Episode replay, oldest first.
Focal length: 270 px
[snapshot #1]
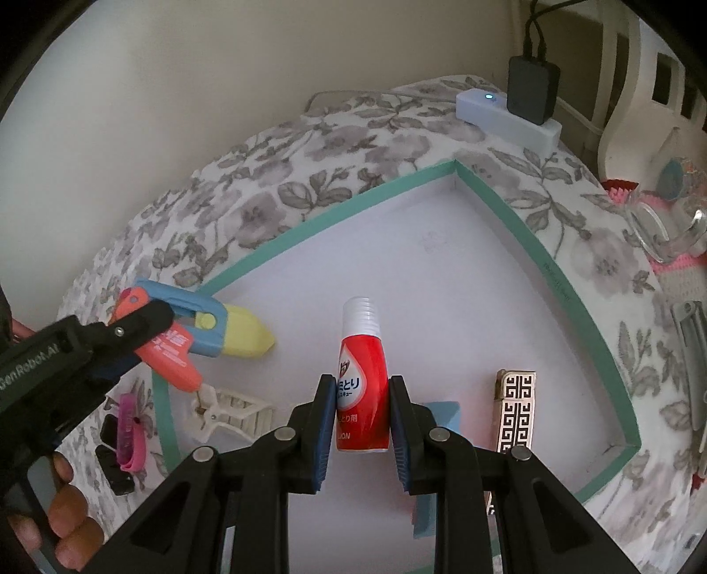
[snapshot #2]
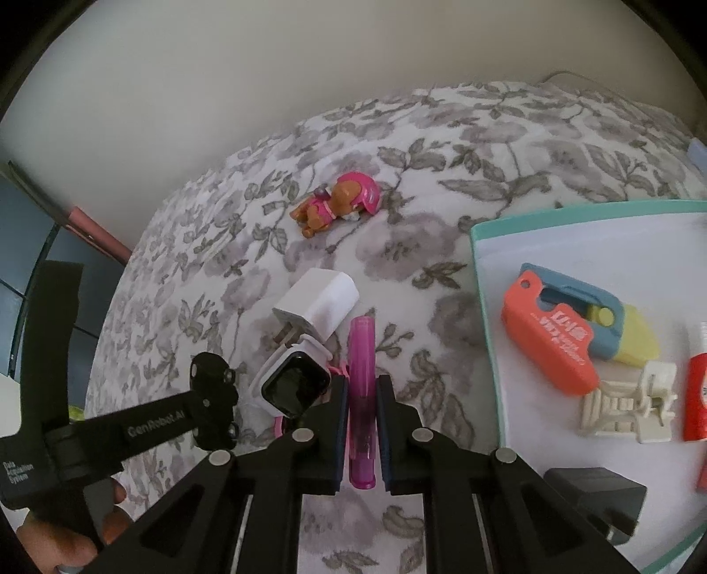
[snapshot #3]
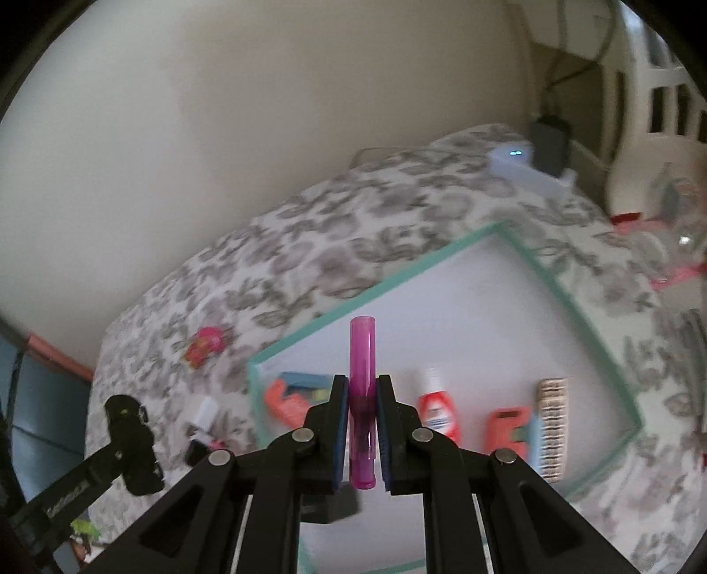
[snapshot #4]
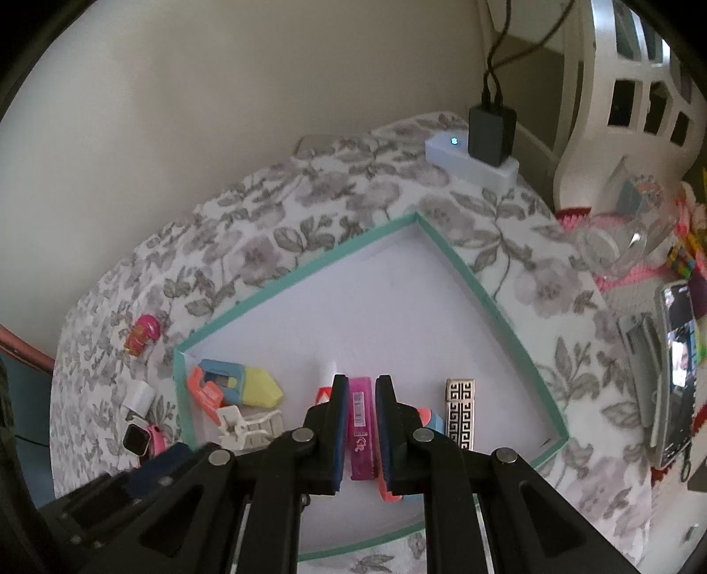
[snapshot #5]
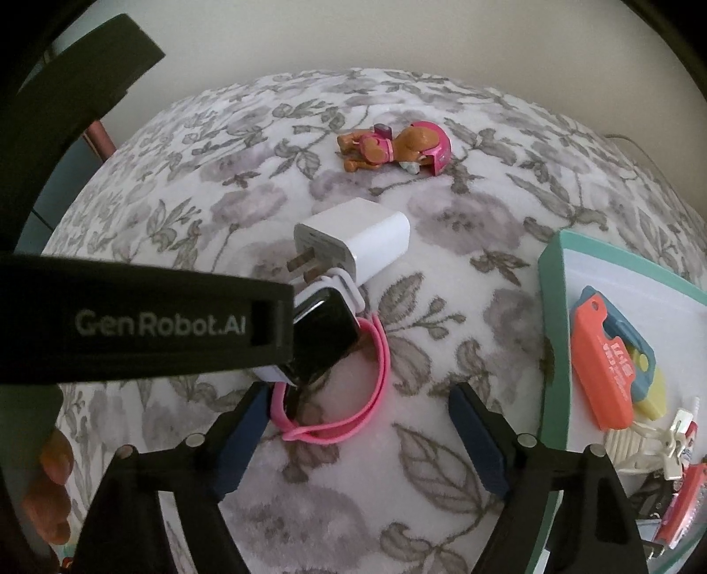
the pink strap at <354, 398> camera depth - 4.8 inches.
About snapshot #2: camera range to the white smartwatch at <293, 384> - 5.8 inches.
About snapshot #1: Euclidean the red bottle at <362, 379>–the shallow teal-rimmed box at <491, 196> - 5.8 inches.
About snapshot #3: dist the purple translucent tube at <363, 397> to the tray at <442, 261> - 7.0 inches.
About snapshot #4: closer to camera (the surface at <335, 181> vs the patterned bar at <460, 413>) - The patterned bar at <460, 413>.
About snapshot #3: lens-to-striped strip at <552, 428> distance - 5.7 inches.
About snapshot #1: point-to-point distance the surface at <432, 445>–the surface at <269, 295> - 6.6 inches.
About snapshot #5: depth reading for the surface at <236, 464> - 2.8 inches.
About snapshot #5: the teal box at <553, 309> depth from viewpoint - 4.4 inches.
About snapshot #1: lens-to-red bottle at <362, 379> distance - 4.2 inches.
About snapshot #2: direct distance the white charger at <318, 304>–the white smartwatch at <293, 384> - 1.9 inches.
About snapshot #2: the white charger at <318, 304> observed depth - 6.3 inches.
